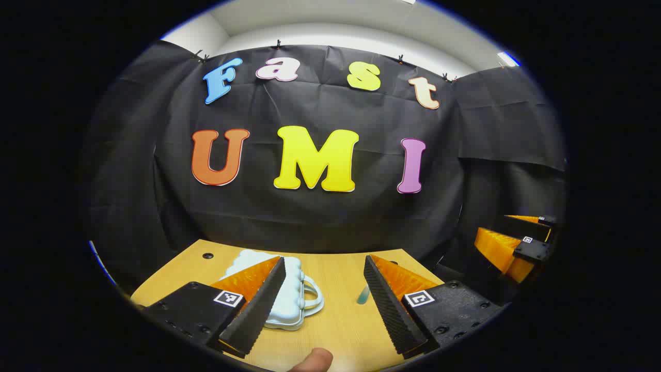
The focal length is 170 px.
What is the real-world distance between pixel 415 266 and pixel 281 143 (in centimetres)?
83.9

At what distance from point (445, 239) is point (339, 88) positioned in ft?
3.41

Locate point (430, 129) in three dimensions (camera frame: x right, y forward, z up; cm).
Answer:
(55.0, 71.8, 36.7)

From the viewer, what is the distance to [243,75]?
1.922 feet

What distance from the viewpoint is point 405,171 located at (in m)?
0.71

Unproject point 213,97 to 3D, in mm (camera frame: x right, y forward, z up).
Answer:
(-612, 577, 546)

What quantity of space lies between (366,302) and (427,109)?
1069 millimetres

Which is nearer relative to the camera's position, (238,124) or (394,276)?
(394,276)

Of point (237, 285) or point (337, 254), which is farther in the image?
point (337, 254)

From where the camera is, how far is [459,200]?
68.6 cm

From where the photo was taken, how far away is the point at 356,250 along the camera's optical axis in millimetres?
728

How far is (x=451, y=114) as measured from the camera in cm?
70.7

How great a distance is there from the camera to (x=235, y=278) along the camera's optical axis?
0.09 m

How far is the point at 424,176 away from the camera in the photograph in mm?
725

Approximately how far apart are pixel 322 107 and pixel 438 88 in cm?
82.5

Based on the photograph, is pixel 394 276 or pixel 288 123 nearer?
pixel 394 276

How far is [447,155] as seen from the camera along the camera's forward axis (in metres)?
0.72

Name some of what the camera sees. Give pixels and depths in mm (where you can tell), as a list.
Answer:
- counter (335, 320)
- case (289, 297): 290 mm
